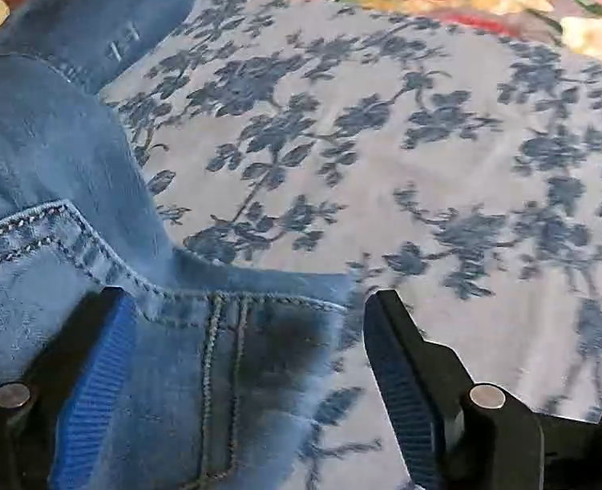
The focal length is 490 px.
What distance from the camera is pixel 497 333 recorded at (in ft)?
0.637

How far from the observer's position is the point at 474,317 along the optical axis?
200 millimetres

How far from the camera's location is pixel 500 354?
0.618 ft

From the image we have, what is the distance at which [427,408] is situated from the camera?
0.244 ft

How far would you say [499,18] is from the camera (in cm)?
76.7

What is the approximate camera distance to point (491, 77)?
0.297 m
